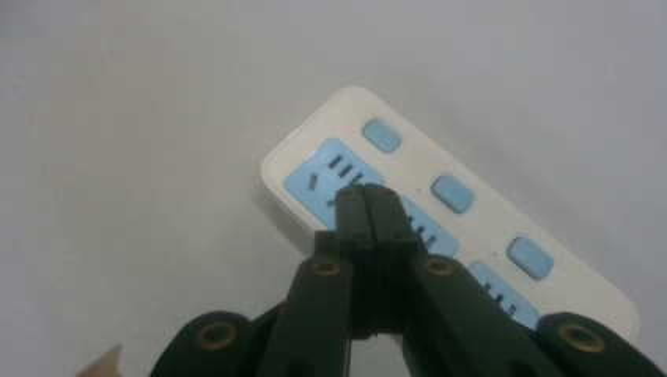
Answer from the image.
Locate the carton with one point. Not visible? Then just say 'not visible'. not visible
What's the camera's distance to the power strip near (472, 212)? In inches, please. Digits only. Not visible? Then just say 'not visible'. 5.9
